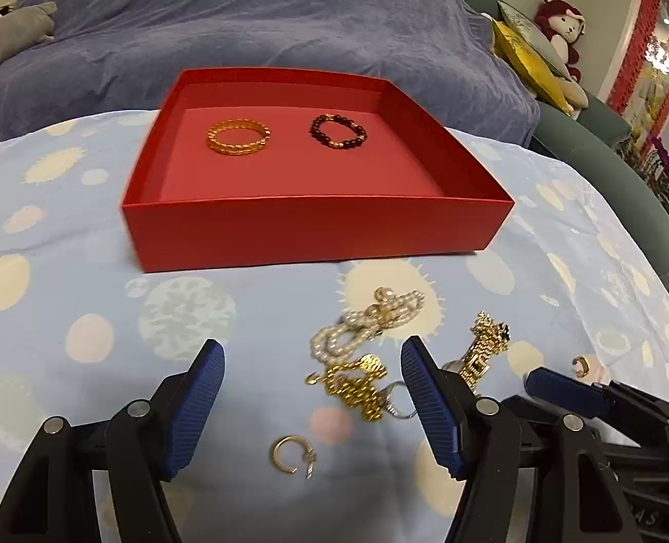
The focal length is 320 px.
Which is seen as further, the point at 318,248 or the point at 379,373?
the point at 318,248

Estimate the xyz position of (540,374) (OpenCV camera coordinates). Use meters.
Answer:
(0.126, 0.062, 0.158)

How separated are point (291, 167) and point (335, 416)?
0.198m

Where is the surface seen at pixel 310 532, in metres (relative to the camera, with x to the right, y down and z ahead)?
(-0.008, 0.108, 0.099)

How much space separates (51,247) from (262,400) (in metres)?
0.172

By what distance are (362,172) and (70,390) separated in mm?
267

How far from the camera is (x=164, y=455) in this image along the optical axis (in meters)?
0.059

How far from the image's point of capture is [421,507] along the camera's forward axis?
0.113 metres

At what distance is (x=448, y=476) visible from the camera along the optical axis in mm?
125

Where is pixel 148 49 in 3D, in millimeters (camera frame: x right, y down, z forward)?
(-426, -524, 517)

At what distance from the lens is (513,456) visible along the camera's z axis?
5.7cm

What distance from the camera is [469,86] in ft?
2.703

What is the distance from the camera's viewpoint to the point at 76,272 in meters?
0.145

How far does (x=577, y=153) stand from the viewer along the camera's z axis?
82.5 centimetres

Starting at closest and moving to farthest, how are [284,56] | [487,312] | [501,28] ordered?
[487,312] → [284,56] → [501,28]

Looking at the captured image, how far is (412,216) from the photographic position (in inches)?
7.09

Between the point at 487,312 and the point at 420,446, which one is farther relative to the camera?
the point at 487,312

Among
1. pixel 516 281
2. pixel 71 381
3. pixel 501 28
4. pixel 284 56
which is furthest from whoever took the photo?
pixel 501 28

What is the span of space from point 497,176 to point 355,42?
68.5cm

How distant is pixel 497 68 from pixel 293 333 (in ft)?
4.502

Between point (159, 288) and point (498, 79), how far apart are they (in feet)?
4.214

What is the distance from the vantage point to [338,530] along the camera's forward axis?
10.1cm
